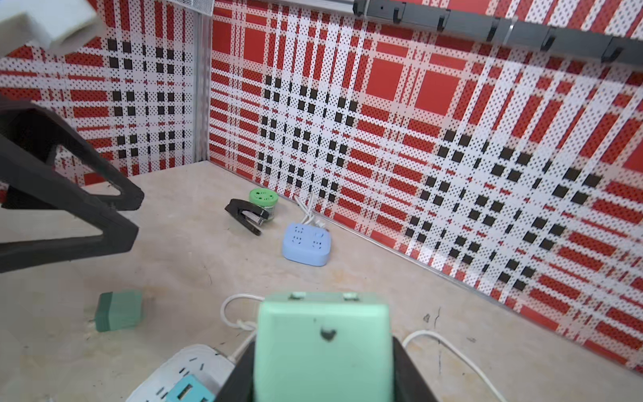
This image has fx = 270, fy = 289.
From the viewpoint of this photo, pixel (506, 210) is 56.8 cm away.
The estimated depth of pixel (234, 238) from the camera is 54.8 cm.
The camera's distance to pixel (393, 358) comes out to 7.5 cm.
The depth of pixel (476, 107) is 53.8 cm.
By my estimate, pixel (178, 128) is 80.7 cm from the camera.
